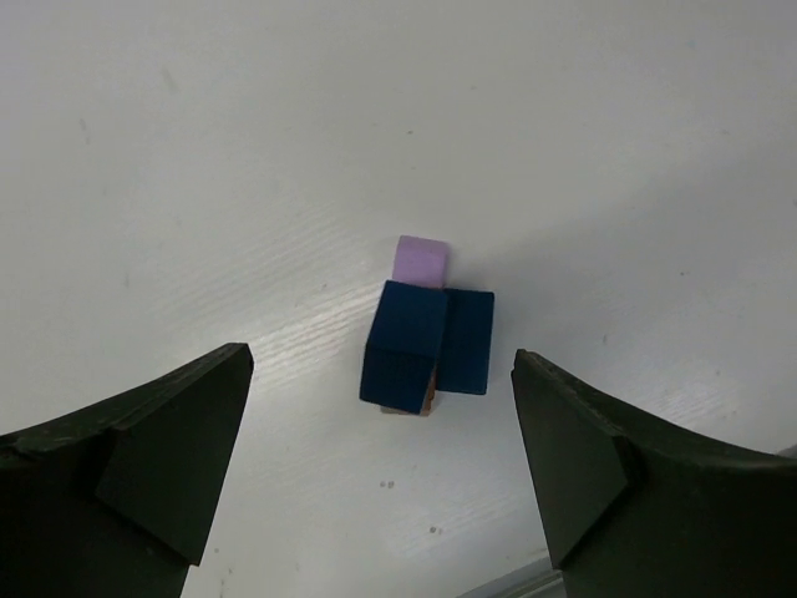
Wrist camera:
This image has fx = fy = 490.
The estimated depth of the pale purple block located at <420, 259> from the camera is 286 mm.
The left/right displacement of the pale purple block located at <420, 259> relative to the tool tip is 18 mm to the right.
